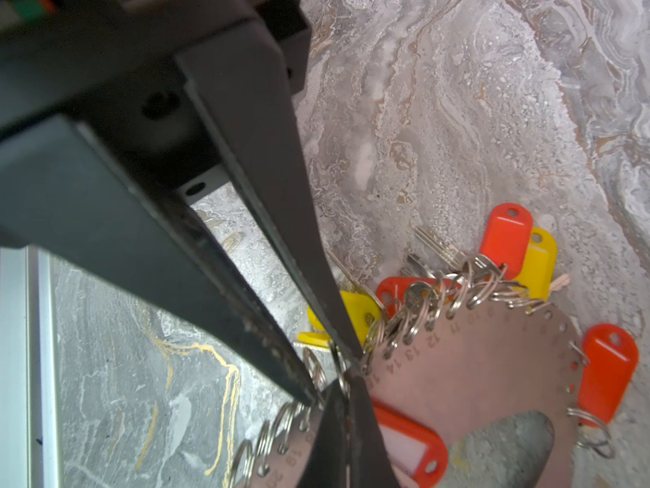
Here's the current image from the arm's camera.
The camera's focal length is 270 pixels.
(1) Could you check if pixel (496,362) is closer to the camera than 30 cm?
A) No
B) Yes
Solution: B
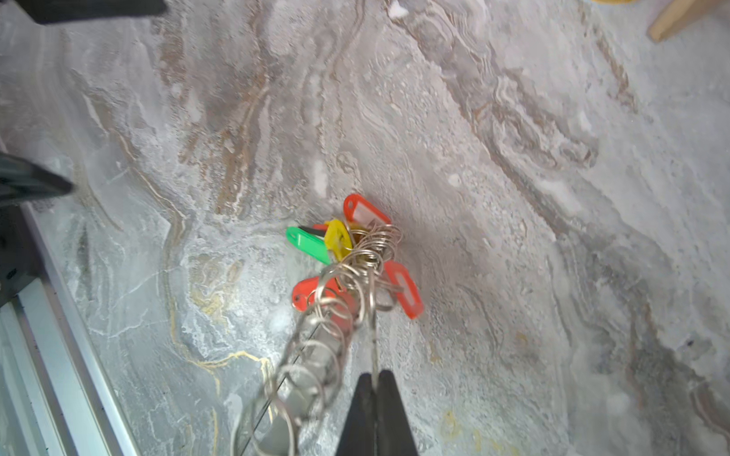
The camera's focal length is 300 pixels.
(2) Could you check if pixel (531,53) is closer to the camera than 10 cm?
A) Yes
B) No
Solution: B
